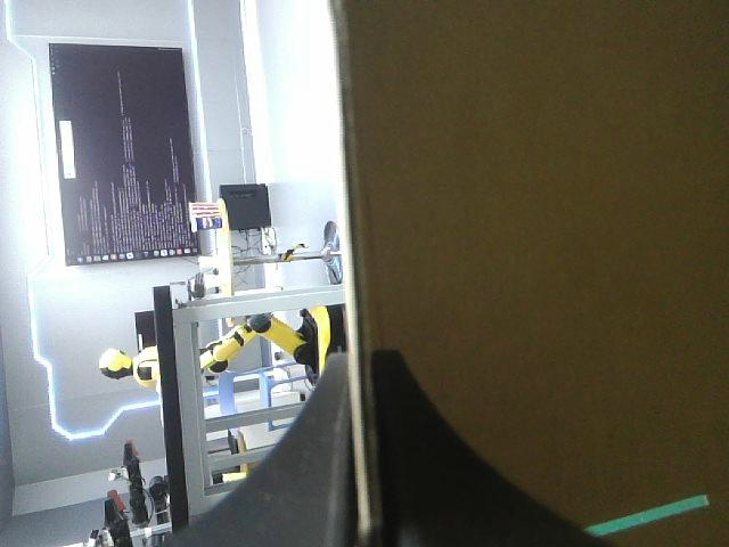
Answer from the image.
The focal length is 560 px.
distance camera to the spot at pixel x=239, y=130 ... 492.6 cm
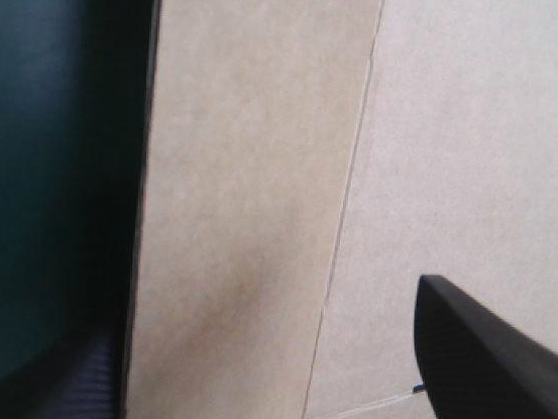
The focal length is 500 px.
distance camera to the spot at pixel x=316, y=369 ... 21.1 cm
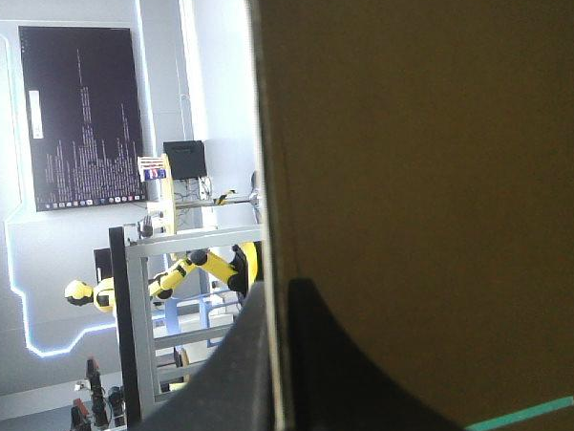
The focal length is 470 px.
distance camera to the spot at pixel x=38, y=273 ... 451.1 cm
